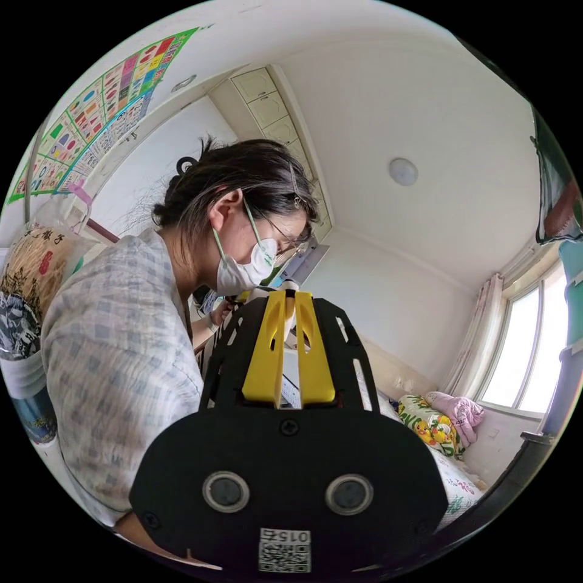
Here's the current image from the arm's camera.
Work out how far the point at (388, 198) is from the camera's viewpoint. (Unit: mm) From the lens, the point at (388, 198) is about 2577 mm away.
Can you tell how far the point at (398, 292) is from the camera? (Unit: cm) Measured from the camera, the point at (398, 292) is 314.9 cm away.
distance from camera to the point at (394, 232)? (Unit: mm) The point at (394, 232) sits 3114 mm from the camera.
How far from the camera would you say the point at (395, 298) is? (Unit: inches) The estimated depth of the point at (395, 298) from the camera is 123.4 in.
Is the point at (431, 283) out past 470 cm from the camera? no
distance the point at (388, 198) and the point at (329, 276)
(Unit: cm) The point at (329, 276) lies at a distance from the point at (388, 198) of about 206.0 cm.
